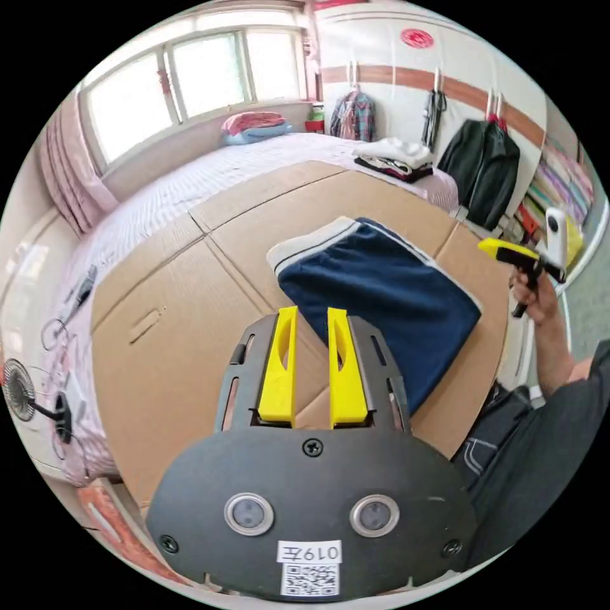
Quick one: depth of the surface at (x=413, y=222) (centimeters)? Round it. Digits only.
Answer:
69
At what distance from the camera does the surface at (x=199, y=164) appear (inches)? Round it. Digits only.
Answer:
69
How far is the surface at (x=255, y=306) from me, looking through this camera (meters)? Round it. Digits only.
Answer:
0.52
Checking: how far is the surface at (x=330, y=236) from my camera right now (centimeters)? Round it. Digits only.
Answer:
62
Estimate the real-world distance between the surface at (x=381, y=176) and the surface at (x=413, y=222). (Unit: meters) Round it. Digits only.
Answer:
0.65
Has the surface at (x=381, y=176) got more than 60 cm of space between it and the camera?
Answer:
yes
